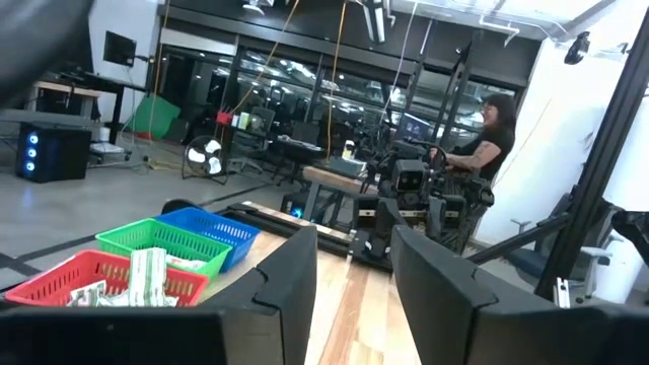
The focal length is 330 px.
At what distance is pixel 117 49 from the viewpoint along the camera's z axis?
3.73m

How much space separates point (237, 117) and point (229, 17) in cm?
134.2

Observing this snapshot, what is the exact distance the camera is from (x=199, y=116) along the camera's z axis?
4.66 m

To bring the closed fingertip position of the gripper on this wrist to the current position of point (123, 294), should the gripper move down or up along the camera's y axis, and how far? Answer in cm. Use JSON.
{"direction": "down", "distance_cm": 10.6}

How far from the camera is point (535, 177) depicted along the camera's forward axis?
335.2 cm

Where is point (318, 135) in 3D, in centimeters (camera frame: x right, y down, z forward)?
(-9.2, -60.4, 397.4)

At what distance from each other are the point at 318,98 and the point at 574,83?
2798 mm

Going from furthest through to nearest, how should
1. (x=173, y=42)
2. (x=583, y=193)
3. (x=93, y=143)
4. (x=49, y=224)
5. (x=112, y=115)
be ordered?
1. (x=173, y=42)
2. (x=112, y=115)
3. (x=93, y=143)
4. (x=49, y=224)
5. (x=583, y=193)

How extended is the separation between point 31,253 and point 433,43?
4.07 meters

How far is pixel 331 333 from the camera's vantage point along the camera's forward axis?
1.501ft

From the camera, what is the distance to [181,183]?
3999 millimetres

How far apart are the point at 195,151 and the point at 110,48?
1.45 meters

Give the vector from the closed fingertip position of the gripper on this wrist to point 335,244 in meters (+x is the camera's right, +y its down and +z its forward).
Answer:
(0.010, 0.120, 0.659)

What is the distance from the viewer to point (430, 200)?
54.5cm

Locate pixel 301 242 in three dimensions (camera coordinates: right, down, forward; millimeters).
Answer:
(-7, 16, 90)

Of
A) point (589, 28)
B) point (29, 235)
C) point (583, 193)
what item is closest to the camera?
point (583, 193)

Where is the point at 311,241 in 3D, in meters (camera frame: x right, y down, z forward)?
(-0.004, 0.016, 0.093)

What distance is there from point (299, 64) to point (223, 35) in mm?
1152

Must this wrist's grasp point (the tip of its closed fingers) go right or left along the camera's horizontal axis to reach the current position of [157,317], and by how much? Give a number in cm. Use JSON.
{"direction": "left", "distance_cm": 2.8}

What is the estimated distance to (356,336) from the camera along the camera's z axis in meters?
0.47

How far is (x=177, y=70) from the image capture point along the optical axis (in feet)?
15.14

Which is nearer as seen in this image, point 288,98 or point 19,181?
point 19,181

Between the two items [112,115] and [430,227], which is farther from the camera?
[112,115]

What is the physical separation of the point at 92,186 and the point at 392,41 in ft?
11.79

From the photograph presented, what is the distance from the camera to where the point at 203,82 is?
4569 millimetres

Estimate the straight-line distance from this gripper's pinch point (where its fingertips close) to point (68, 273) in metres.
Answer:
0.40

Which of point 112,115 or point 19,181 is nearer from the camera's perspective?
point 19,181
